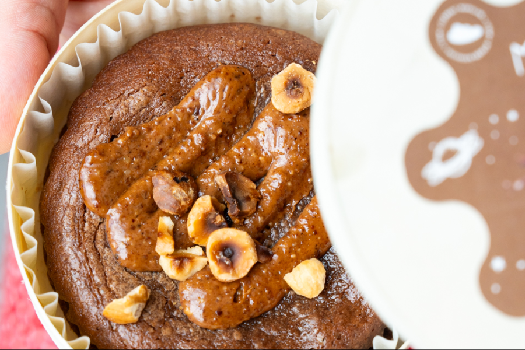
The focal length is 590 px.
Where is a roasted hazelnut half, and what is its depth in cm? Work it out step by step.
Location: (230, 254)
Edge pixels: (230, 228), (231, 281)
Apparent size = sqrt((231 - 230)**2 + (281 - 228)**2) = 53 px
True size ~ 1.4 cm
Depth = focal length * true size / apparent size = 590 * 1.4 / 53 = 15.6 cm
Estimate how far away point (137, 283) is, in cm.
16.4
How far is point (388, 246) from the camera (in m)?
0.12
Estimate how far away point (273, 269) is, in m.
0.16
